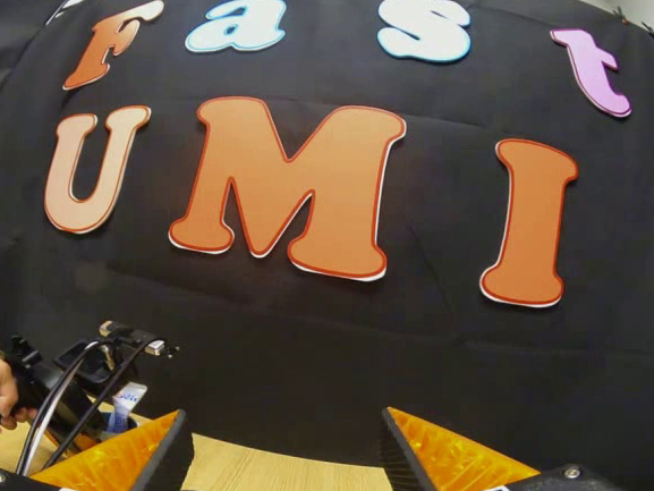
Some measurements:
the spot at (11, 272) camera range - 63 centimeters.
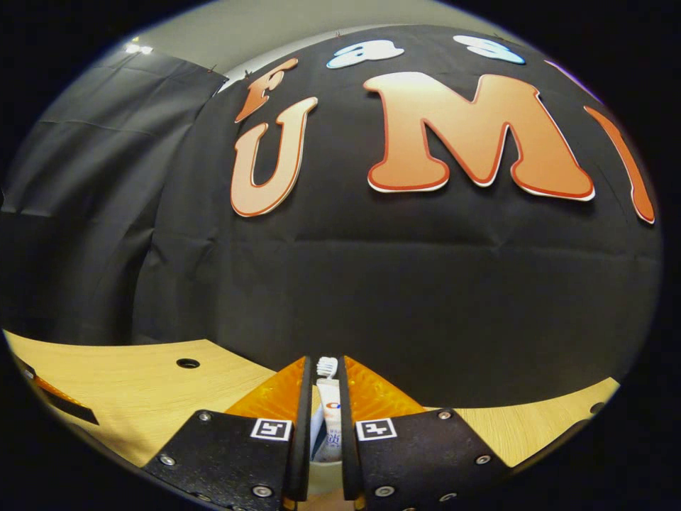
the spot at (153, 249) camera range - 60 centimeters.
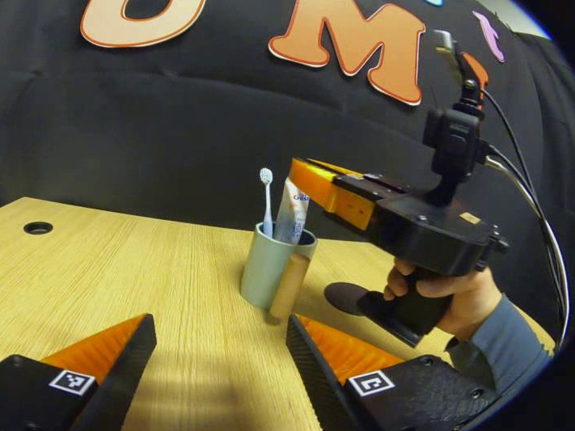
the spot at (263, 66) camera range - 41 centimeters.
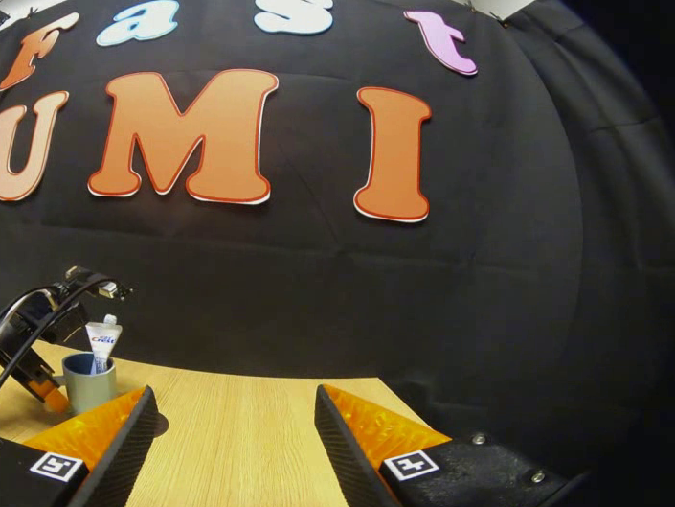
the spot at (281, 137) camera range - 50 centimeters.
